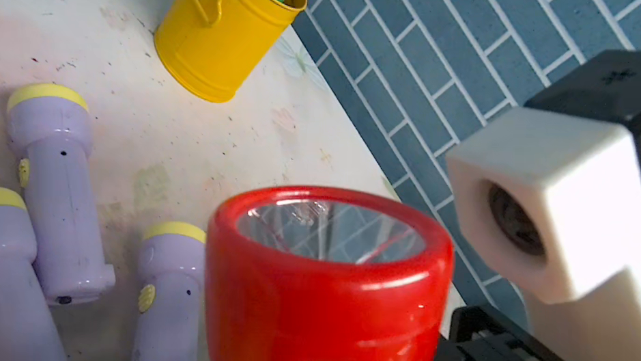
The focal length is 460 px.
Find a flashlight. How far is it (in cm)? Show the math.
Position in the image: (50, 134)
Edges: (43, 83), (76, 302)
Apparent size = √((76 − 43)² + (302 − 83)²) = 221 px
Physical size ≈ 12.2 cm
Distance = focal length × physical size ÷ apparent size = 460 × 12.2 ÷ 221 = 25.4 cm
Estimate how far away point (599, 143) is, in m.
0.085
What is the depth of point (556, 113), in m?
0.102
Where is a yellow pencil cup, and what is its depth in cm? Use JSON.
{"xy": [223, 23], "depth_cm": 38.5}
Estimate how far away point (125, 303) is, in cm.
29.0
